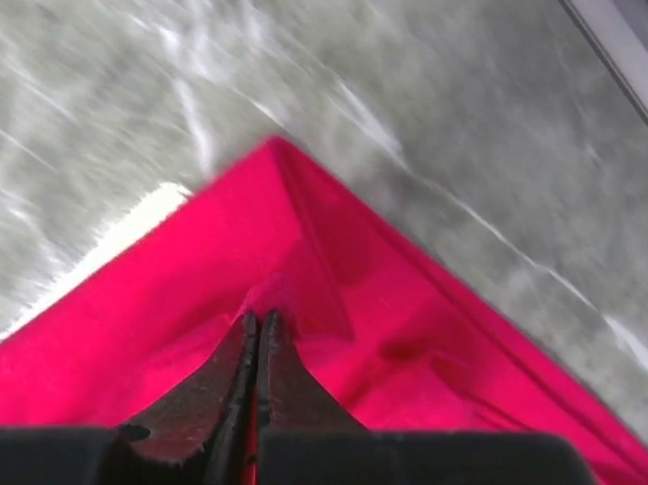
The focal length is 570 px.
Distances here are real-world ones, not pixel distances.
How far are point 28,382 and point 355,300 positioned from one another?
12.1 cm

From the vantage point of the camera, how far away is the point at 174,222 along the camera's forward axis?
17.8 centimetres

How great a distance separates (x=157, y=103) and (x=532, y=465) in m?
0.158

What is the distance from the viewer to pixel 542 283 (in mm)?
181

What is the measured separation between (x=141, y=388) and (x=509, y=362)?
0.406ft

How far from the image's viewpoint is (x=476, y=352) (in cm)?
18.5

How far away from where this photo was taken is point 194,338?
0.187m

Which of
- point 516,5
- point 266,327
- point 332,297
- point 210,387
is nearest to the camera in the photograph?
point 210,387

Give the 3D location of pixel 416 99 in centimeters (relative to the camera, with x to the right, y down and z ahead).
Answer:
(2.6, -4.1, 16.7)

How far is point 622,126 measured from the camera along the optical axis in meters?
0.168

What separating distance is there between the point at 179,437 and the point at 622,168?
15.1cm

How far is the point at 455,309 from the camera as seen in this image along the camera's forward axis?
0.182 metres

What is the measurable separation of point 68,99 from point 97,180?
26 millimetres

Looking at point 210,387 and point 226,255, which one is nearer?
point 210,387

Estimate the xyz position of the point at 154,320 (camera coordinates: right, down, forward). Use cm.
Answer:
(-5.7, 2.6, 18.6)

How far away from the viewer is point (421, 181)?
173mm

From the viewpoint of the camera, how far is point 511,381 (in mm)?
187

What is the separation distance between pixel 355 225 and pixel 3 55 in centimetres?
11.8

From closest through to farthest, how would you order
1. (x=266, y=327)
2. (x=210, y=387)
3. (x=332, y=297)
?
(x=210, y=387) → (x=266, y=327) → (x=332, y=297)

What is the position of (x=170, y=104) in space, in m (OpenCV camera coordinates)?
(-0.046, -0.041, 0.168)

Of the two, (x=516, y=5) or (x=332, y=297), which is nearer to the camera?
(x=516, y=5)

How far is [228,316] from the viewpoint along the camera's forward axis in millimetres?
184

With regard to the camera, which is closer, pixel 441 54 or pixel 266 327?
pixel 266 327
